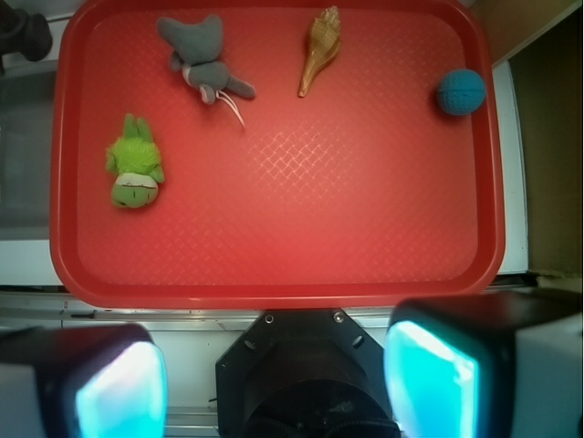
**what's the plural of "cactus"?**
cacti or cactuses

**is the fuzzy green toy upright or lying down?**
lying down

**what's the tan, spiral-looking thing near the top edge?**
a seashell

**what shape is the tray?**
It's a rectangle with rounded corners.

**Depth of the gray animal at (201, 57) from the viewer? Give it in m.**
0.250 m

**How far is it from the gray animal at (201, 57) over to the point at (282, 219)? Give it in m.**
0.156 m

